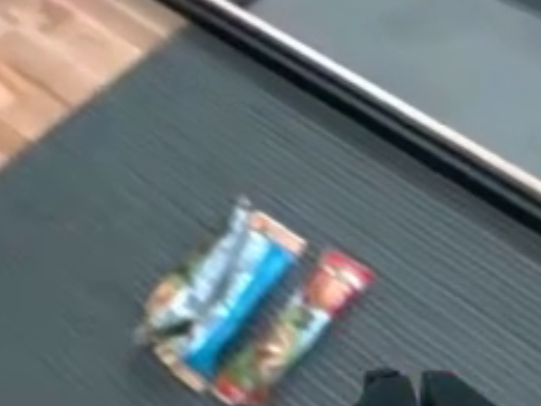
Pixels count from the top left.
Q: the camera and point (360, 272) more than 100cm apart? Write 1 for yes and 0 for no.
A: 0
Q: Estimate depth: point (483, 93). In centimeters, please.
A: It's about 178.4cm away.
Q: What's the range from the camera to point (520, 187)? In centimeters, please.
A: Depth: 56.0cm.
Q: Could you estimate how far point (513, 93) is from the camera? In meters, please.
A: Its depth is about 1.771m.
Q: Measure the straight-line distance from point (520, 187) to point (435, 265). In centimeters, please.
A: Around 8.9cm.
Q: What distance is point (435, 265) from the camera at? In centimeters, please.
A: 54.4cm.
